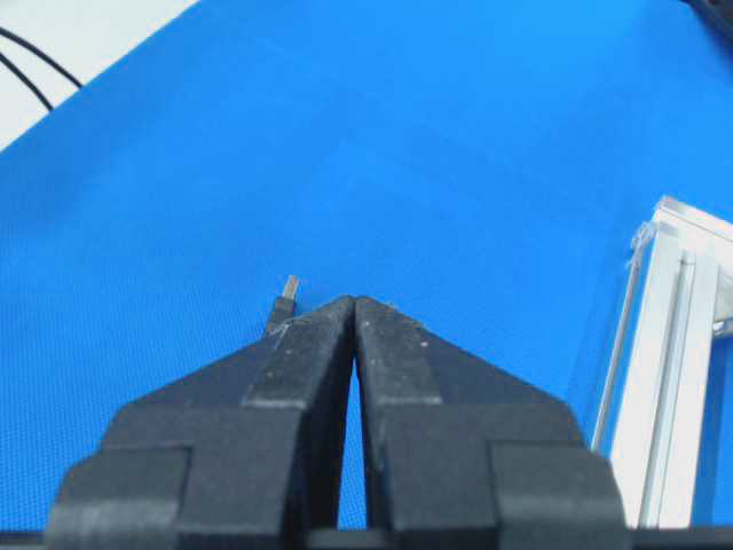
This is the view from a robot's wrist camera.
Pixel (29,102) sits 34.4cm from the camera.
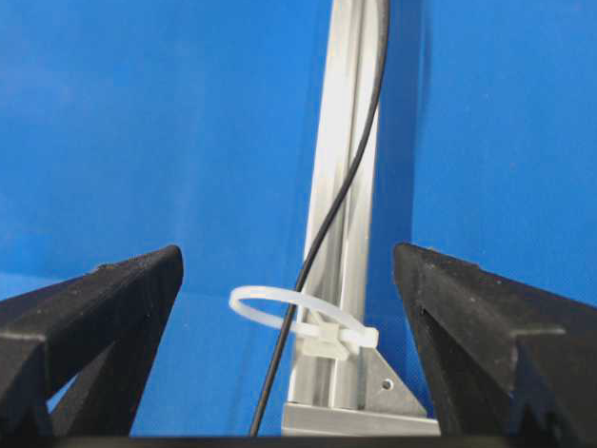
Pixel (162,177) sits 32.9cm from the camera.
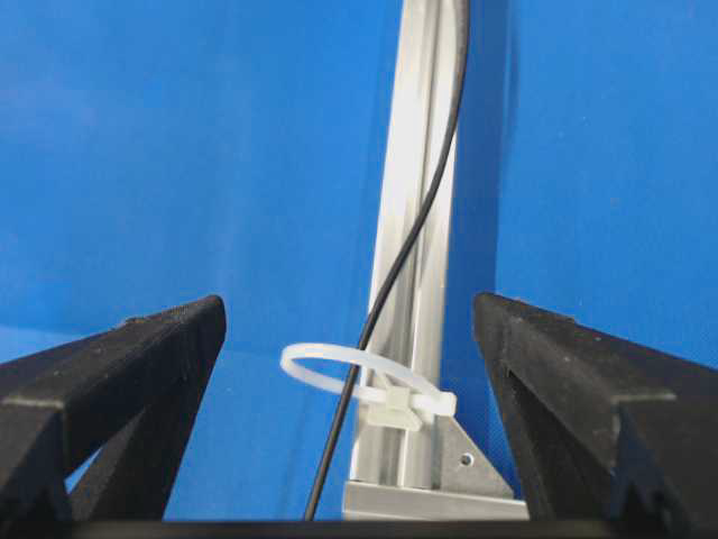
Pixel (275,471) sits 28.6cm from the camera.
